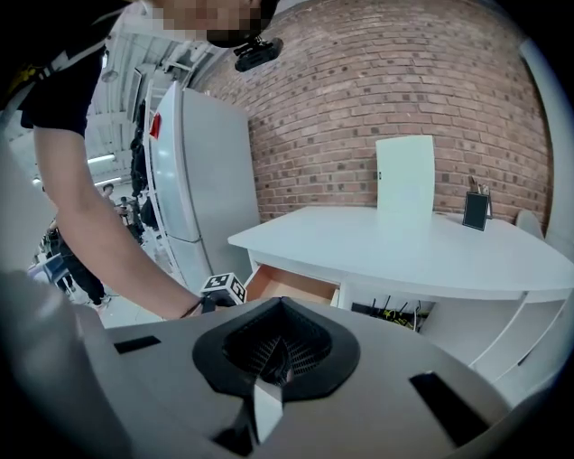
**Question:** The spot at (272, 160) vs the spot at (239, 300), which is nearer the lens?
a: the spot at (272, 160) b: the spot at (239, 300)
**Answer:** b

**Question:** How far from the camera would you say the spot at (171, 188) is?
a: 33 in b: 22 in
**Answer:** b

**Question:** How far away from the viewer does the spot at (370, 202) sit?
a: 113 in b: 26 in c: 55 in d: 13 in
**Answer:** b

**Question:** How far into the scene is the spot at (366, 245), counting from the camera?
a: 11 in b: 6 in
**Answer:** a

**Question:** The spot at (332, 282) to the spot at (239, 300), how far?
a: 14 in b: 8 in
**Answer:** b

**Question:** How much more depth does the spot at (222, 176) have than the spot at (332, 282)?
a: 16 in b: 31 in c: 110 in d: 58 in
**Answer:** a

